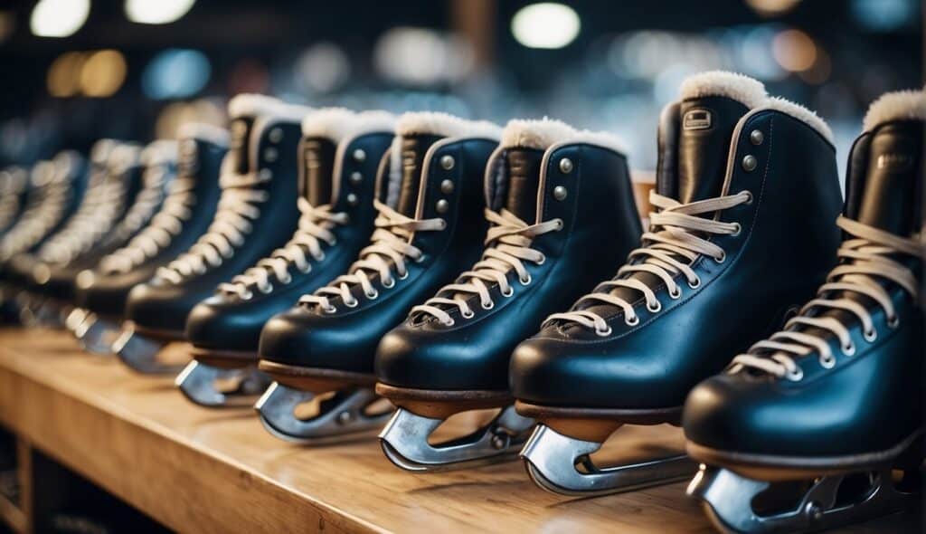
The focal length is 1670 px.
[INFO] true length of the black leather skate boot at (685, 280) (centimetres): 29.6
[INFO] the black leather skate boot at (685, 280) est. width (centimetres): 9.9
[INFO] the silver skate blade at (606, 481) grip opening (centimetres): 3.4
